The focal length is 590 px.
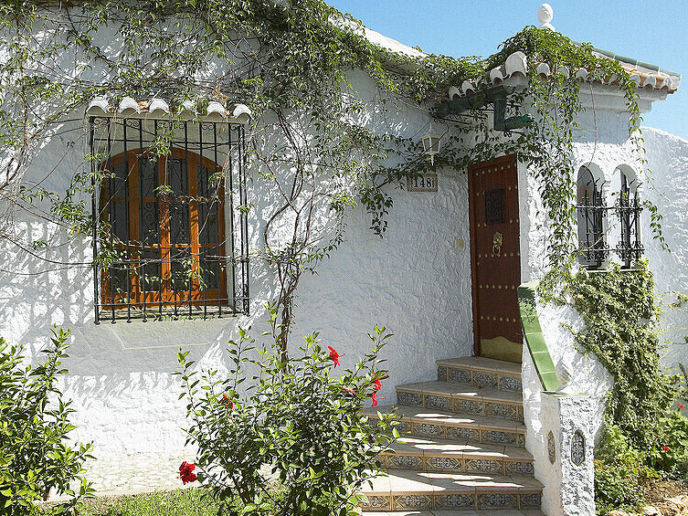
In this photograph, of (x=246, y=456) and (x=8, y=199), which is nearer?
(x=246, y=456)

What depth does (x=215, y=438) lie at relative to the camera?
3.83 m

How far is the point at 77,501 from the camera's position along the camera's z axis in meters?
3.29

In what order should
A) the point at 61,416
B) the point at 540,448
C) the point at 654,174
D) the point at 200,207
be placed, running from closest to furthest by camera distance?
the point at 61,416 → the point at 540,448 → the point at 200,207 → the point at 654,174

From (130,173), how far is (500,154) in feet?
14.5

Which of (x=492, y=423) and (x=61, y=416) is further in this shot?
(x=492, y=423)

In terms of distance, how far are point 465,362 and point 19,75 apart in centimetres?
602

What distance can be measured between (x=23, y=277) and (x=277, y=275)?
8.70ft

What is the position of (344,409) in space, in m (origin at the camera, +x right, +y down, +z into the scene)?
(0.00, 0.99, 3.84)

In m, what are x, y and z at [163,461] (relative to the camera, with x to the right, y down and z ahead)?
(-1.87, 2.10, 6.01)

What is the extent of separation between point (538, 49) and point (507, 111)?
0.79m

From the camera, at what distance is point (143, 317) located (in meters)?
5.95

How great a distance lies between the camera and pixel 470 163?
24.7ft

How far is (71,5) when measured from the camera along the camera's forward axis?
236 inches

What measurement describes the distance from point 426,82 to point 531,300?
121 inches

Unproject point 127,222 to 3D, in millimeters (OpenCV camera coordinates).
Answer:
(-2361, -389, 6282)

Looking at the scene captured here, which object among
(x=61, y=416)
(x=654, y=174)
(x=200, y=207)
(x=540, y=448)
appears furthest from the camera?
(x=654, y=174)

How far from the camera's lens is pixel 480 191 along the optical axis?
7.85 metres

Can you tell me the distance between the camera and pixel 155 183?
21.3ft

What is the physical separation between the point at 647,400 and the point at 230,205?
5.14 m

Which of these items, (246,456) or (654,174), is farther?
(654,174)

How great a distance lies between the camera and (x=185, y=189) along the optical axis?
666cm

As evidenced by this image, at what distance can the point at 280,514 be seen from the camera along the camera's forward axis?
3.77 meters
